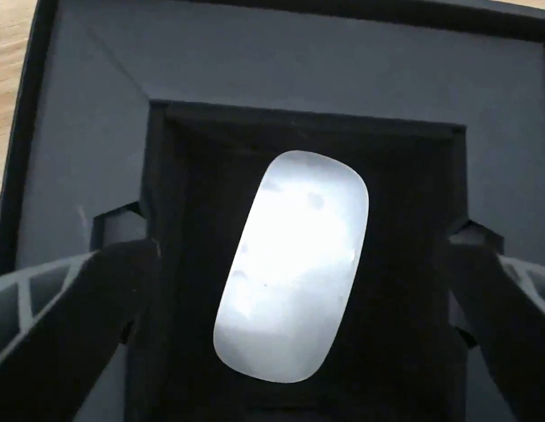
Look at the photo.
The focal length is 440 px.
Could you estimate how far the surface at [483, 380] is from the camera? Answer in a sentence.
Seen from the camera, the surface at [483, 380] lies at a depth of 16.3 cm.
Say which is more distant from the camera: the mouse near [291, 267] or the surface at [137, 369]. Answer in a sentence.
In terms of distance to the camera, between the mouse near [291, 267] and the surface at [137, 369] the larger belongs to the mouse near [291, 267].
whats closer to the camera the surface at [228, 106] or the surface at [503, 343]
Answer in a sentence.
Of the surface at [228, 106] and the surface at [503, 343], the camera is closer to the surface at [503, 343].
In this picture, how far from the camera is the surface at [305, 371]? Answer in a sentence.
Seen from the camera, the surface at [305, 371] lies at a depth of 21.3 cm.
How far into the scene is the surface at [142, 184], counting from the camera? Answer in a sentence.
Along the camera's viewing axis, the surface at [142, 184] is 15.5 cm out.
